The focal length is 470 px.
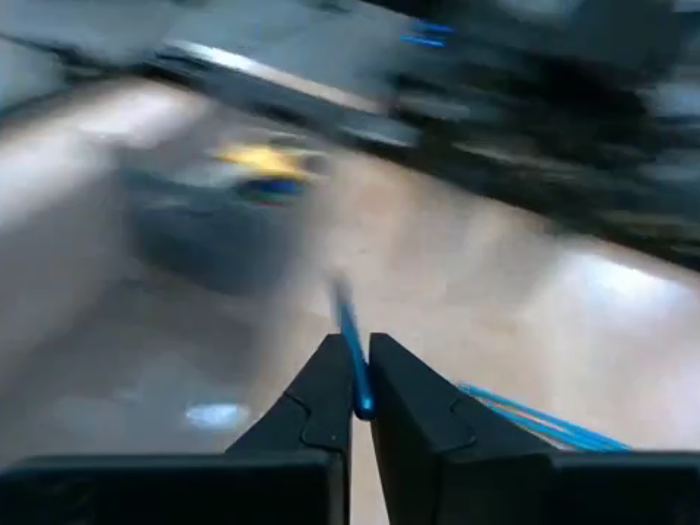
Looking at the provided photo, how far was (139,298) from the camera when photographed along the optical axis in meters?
0.296

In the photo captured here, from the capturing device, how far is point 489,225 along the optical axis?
506 mm

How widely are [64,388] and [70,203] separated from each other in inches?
6.79

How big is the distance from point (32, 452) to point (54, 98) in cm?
38.1

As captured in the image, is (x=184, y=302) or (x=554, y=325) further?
(x=554, y=325)

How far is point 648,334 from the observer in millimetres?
430

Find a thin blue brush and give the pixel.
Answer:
(349, 333)

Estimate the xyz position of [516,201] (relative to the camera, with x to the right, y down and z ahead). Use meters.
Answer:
(0.187, -0.068, 0.552)

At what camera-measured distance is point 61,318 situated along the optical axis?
26.6 centimetres

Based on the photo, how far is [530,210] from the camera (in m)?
0.555

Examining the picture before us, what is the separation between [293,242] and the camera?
0.392 m

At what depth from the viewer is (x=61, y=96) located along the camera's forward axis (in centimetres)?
45.7

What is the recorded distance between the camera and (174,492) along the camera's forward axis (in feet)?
0.112

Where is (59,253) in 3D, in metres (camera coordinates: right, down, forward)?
(-0.197, -0.007, 0.304)

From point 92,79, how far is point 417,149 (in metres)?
0.372

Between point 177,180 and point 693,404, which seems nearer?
point 177,180

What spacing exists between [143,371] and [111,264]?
9.0 cm

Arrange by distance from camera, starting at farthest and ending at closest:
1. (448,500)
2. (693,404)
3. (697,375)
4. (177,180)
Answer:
(697,375)
(693,404)
(177,180)
(448,500)
